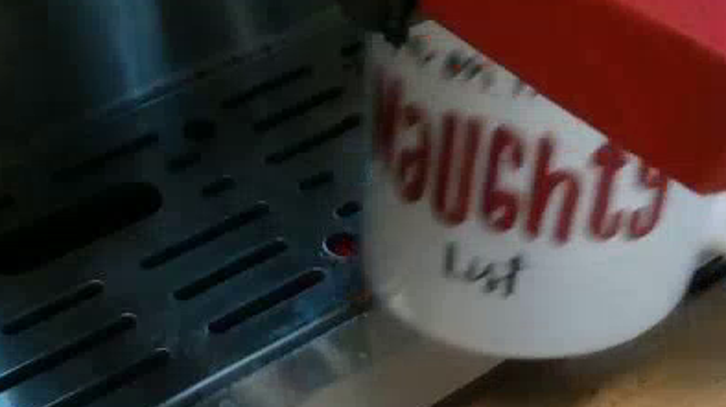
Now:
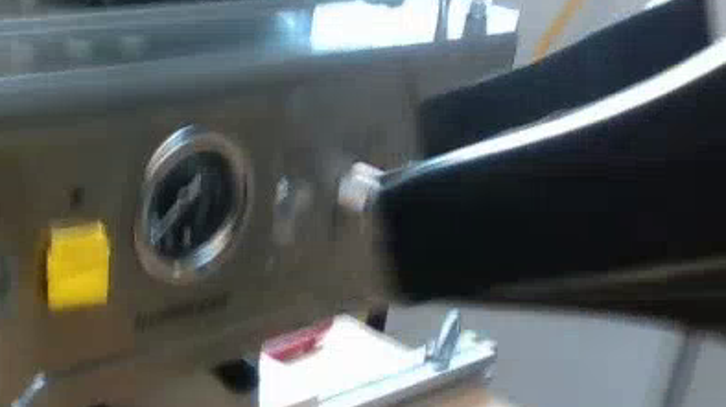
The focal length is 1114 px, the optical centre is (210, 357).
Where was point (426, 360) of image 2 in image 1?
out of view
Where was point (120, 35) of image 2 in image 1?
out of view
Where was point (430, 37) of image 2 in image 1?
out of view
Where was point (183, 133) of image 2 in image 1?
out of view
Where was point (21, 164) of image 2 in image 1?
out of view
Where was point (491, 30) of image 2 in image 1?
out of view
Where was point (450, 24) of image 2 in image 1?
out of view
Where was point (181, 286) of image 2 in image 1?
out of view
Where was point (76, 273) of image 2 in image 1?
out of view
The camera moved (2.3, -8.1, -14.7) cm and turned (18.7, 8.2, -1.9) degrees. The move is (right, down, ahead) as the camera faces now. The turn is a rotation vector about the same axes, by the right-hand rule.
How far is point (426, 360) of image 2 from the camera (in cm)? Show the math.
Match in image 1: out of view, so can't triangulate
Estimated depth ≈ 84.0 cm
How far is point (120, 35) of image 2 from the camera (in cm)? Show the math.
Match in image 1: out of view, so can't triangulate
Estimated depth ≈ 30.7 cm
